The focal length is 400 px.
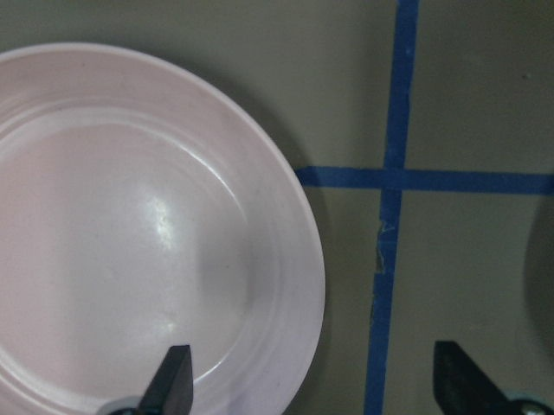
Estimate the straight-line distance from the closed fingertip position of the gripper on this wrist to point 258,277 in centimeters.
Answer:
5.1

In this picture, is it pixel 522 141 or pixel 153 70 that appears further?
pixel 522 141

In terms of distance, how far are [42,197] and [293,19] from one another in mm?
144

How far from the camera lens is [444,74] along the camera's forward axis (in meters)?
0.184

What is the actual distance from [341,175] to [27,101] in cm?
14.7

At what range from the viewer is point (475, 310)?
0.203 m

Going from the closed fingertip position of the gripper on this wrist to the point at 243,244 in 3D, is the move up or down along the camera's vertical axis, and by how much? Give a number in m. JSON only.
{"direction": "up", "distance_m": 0.040}

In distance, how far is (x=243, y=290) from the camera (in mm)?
200

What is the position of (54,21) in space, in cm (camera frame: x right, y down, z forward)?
(-10.1, -8.4, 17.9)

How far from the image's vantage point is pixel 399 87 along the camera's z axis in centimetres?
18.5

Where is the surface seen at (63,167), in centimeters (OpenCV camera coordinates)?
(-10.1, -2.0, 18.9)

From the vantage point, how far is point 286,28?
180mm

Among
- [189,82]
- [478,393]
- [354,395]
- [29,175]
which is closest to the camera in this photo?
[478,393]

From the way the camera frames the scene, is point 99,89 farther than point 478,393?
Yes

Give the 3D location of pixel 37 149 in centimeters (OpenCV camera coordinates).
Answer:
(-11.3, -2.8, 18.7)

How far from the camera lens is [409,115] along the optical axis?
0.187 m

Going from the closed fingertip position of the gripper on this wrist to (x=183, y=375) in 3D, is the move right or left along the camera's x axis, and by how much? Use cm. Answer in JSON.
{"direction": "left", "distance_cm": 4.4}

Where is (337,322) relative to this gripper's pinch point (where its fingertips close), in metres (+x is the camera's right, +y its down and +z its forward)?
(0.017, 0.000, 0.043)

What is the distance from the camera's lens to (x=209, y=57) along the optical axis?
182 millimetres

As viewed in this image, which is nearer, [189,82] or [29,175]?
[189,82]

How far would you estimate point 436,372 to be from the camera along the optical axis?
5.65 inches

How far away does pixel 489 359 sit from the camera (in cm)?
20.8

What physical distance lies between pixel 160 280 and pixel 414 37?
0.166 metres

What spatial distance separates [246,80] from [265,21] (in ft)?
0.089

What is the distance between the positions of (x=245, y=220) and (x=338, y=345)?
0.264 feet

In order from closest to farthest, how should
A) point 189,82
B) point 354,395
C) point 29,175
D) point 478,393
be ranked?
point 478,393
point 189,82
point 29,175
point 354,395

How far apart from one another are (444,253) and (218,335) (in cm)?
12.0
